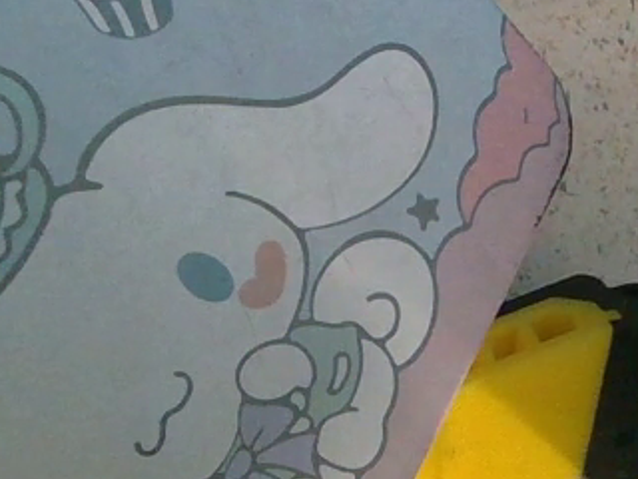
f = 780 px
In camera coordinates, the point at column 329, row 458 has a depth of 112 mm.
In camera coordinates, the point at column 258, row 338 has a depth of 107 mm.
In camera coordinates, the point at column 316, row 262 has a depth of 112 mm.
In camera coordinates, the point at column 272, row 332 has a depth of 108 mm.
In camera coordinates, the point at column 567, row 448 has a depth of 175 mm.
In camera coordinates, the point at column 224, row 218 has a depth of 105 mm.
